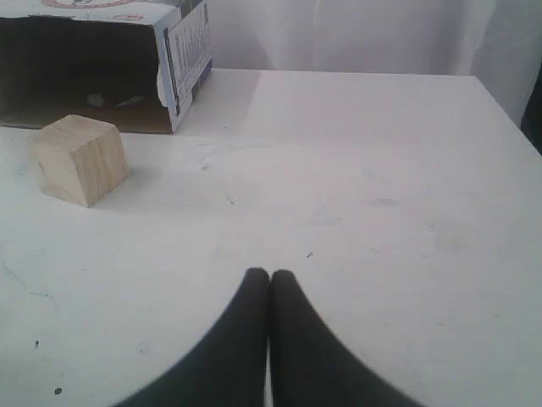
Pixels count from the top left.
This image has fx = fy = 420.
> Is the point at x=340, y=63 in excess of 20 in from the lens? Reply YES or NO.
YES
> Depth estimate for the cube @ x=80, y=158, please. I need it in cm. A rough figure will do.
37 cm
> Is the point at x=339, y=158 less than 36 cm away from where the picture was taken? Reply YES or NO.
NO
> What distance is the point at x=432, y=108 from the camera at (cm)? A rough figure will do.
57 cm
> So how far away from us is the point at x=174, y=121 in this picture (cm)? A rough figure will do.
52 cm
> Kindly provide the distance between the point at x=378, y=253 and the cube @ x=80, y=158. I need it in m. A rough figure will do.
0.27 m
